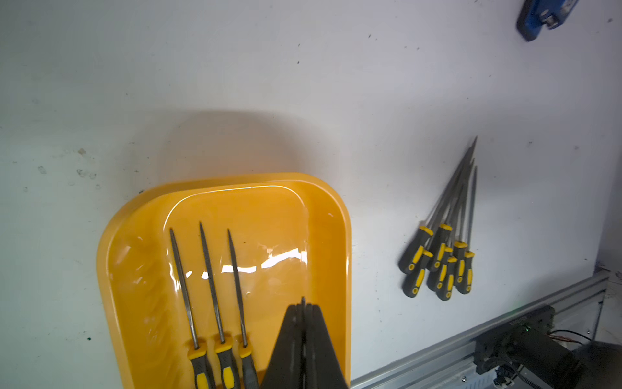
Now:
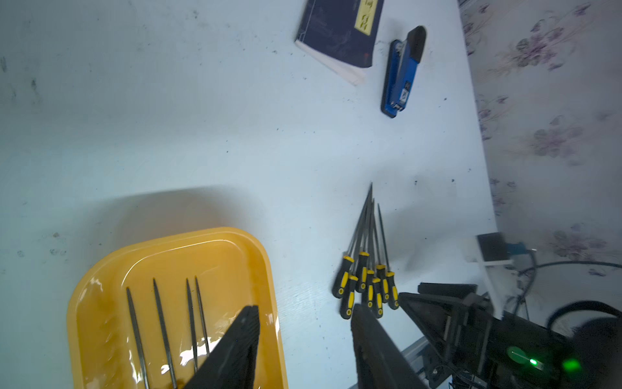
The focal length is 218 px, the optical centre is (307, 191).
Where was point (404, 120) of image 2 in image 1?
[544, 46]
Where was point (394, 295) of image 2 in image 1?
[467, 279]
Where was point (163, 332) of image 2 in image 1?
[210, 283]
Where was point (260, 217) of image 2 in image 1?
[330, 163]
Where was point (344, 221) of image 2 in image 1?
[429, 183]
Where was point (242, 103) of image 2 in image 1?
out of view
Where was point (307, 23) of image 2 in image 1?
out of view
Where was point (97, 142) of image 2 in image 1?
[123, 22]
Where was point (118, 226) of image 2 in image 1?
[157, 150]
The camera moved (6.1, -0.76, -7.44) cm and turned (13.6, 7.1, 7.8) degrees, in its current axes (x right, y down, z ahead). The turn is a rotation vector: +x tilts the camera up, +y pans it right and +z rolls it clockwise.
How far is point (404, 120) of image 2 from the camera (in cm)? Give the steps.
Match in image 1: (544, 46)
Lens distortion: small, but non-square pixels can throw off triangulation
Depth by eye ~ 45.1 cm
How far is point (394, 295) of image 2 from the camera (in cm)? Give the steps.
Match in image 1: (467, 279)
Lens distortion: small, but non-square pixels can throw off triangulation
Depth by eye ~ 38.4 cm
